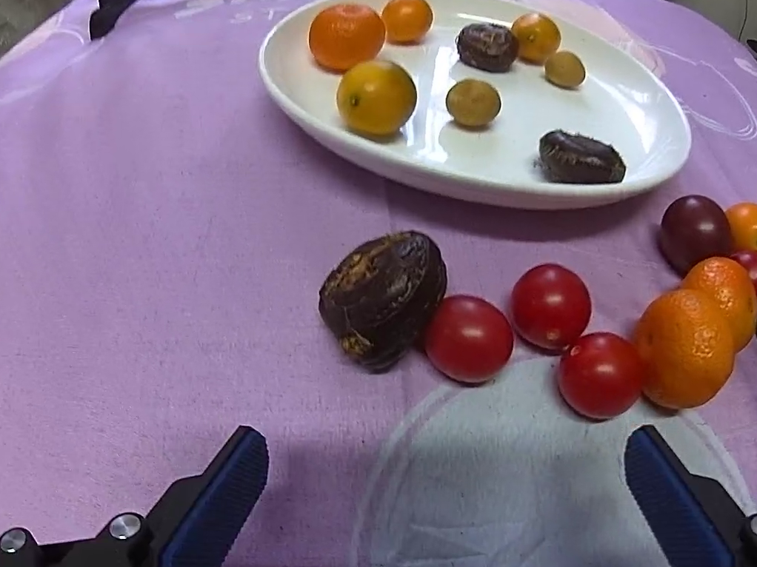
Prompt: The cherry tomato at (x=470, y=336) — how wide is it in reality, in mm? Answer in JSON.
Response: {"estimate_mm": 28}

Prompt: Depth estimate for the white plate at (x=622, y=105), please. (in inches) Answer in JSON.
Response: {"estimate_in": 11}

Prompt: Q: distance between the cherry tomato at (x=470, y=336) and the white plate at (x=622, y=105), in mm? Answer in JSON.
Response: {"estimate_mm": 229}

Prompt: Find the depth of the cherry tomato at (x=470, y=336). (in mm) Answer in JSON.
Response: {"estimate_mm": 143}

